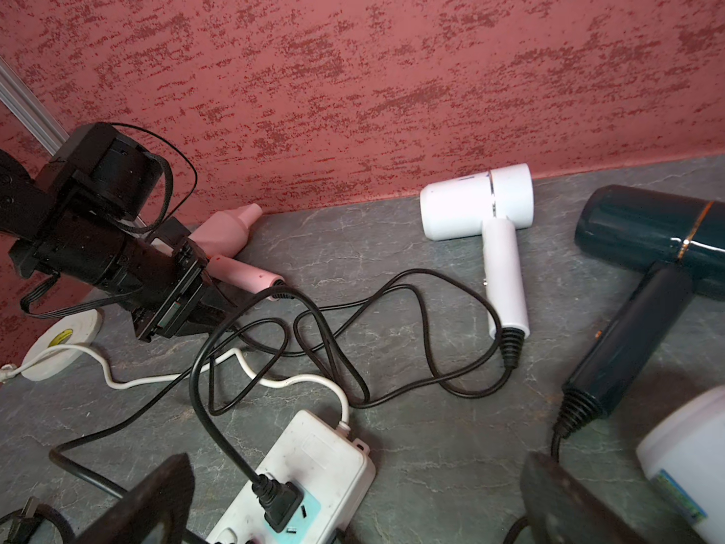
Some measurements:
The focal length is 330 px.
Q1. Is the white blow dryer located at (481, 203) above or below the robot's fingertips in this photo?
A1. above

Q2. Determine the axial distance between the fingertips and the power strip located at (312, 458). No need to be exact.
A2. 11 cm

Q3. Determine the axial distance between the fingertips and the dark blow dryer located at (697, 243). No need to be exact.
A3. 18 cm

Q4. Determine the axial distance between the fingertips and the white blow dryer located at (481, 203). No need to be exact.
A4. 30 cm

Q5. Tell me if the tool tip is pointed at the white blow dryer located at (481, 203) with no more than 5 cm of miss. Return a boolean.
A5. false

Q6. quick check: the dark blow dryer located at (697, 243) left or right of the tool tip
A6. right

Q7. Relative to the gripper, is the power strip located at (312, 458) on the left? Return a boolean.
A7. true

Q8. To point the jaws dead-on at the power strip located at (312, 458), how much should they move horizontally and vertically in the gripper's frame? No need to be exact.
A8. left by 4 cm, then down by 14 cm

